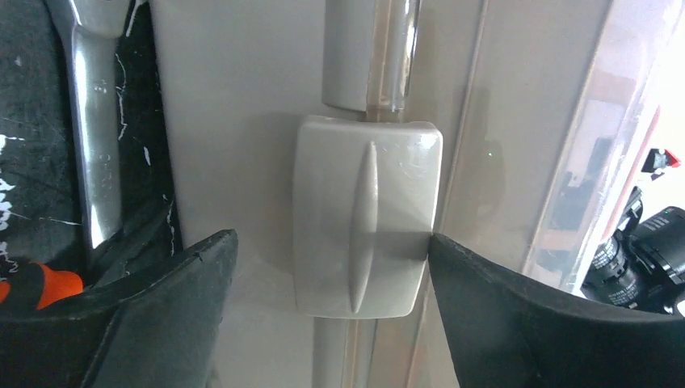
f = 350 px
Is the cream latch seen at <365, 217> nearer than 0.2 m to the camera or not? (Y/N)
Y
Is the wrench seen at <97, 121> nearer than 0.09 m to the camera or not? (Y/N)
N
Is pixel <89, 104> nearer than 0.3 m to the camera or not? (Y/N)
Y
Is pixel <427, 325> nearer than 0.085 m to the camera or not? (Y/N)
N
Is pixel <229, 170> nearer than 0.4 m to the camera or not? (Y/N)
Y
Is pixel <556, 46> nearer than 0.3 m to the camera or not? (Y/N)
Y
